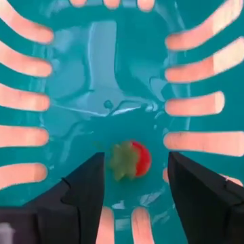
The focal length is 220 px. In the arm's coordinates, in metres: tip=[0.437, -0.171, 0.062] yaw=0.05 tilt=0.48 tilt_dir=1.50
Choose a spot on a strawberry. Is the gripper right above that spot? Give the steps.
Strawberry: pixel (129, 160)
Spot straight below the gripper: (124, 156)
Gap right in the image ~ 0.005 m
Gap up in the image ~ -0.003 m
Image right, in the arm's axes = (cos(yaw), sin(yaw)) = (cos(0.05), sin(0.05)) = (0.999, 0.050)
Image up, in the arm's axes = (-sin(yaw), cos(yaw)) = (-0.050, 0.999)
Move = gap right * image right + gap up * image up = 0.005 * (0.999, 0.050) + (-0.003) * (-0.050, 0.999) = (0.005, -0.003) m
Goal = tip + move = (0.437, -0.171) + (0.005, -0.003) = (0.442, -0.174) m
Distance to move = sqrt(0.005**2 + (-0.003)**2) = 0.006 m
Lined up (within 0.02 m)? 0.006 < 0.02, so yes
